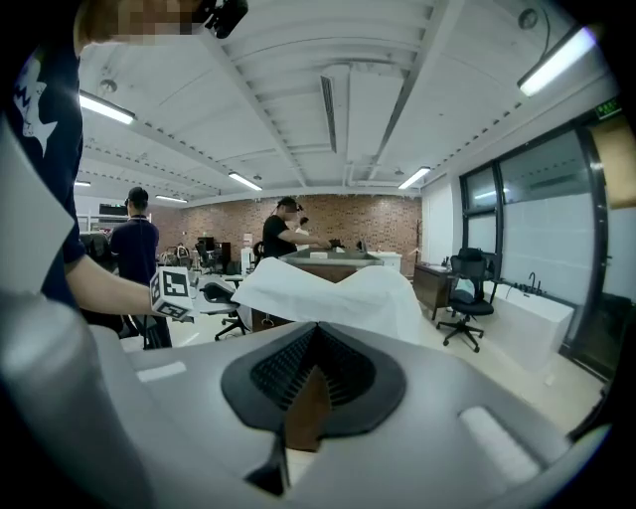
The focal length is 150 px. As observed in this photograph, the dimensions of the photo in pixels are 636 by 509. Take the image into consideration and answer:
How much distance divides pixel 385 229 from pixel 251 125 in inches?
152.56

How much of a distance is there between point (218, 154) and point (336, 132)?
7.806 ft

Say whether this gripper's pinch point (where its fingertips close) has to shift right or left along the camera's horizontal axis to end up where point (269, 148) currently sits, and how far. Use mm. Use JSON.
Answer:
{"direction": "left", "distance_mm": 912}

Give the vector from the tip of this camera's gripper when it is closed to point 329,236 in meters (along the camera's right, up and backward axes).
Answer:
(0.312, 0.448, -4.167)

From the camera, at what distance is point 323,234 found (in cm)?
429.2

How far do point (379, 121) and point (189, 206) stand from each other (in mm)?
6134

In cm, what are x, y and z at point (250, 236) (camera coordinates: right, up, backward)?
(-203.6, 41.3, -427.9)

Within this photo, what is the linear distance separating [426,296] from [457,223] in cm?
184.0

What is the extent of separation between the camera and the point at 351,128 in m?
1.54

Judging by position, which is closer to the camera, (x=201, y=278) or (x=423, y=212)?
(x=201, y=278)

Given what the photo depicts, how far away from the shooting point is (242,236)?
4.30 m

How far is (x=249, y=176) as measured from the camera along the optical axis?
3.58 m

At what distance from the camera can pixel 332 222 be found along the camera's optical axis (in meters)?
4.23

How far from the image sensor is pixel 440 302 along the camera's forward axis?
1757 millimetres

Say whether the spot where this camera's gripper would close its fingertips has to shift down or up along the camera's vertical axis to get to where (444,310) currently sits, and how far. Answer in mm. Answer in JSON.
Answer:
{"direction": "down", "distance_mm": 959}

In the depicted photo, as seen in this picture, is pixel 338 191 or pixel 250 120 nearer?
pixel 250 120

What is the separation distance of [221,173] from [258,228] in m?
1.82

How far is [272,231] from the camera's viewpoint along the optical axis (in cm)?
145.1

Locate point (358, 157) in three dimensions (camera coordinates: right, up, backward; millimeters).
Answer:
(659, 1542, -2242)

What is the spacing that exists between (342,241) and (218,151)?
365.9 centimetres

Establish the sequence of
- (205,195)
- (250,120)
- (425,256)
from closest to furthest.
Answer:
1. (250,120)
2. (425,256)
3. (205,195)

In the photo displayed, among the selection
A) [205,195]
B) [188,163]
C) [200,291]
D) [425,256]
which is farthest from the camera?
[205,195]

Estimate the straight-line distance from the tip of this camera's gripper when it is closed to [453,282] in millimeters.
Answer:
2170

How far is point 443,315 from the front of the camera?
184.5cm

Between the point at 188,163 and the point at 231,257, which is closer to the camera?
the point at 188,163

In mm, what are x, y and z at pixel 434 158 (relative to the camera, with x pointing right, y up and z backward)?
(2410, 1899, -2378)

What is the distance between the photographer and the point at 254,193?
4201mm
